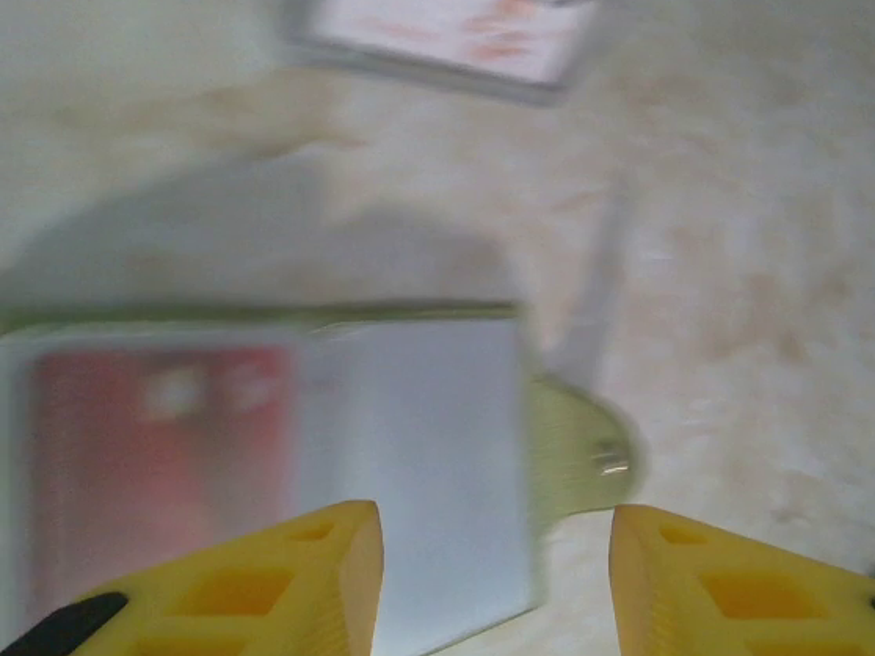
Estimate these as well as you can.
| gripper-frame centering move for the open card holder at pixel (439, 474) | left: 17 millimetres, down: 55 millimetres |
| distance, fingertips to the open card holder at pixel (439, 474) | 95 millimetres |
